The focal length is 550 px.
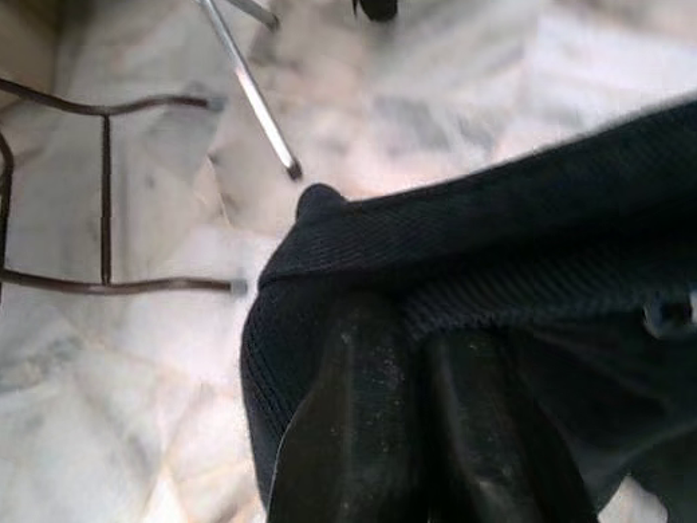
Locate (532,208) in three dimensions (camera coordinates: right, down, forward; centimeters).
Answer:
(2.6, -0.7, 7.4)

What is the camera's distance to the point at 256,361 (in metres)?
0.099

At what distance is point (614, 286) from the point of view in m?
0.071

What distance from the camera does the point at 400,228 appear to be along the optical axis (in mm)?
83

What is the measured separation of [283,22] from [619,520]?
1098 mm

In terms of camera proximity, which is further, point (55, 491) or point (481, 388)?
point (55, 491)

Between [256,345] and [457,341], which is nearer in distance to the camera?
[457,341]

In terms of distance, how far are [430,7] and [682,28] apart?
0.432 metres

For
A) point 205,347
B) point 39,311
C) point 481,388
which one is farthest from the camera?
point 39,311

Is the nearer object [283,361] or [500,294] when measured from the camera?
[500,294]

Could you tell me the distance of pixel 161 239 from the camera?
103.7cm

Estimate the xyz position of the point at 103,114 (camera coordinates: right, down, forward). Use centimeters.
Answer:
(-46.9, -28.1, 106.1)

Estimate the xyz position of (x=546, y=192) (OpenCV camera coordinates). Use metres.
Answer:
(0.027, -0.009, 0.074)

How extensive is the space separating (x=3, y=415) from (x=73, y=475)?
8.69 inches

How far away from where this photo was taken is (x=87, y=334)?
101.6 centimetres

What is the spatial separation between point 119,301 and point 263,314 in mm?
1009

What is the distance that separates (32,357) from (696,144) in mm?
1191

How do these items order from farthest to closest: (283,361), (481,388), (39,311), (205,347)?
1. (39,311)
2. (205,347)
3. (283,361)
4. (481,388)

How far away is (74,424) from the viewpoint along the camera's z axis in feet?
3.112

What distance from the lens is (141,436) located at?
0.893m

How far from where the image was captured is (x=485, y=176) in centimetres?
8.1

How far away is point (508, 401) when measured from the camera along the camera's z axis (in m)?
0.062

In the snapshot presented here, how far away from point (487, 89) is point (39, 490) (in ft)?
3.349
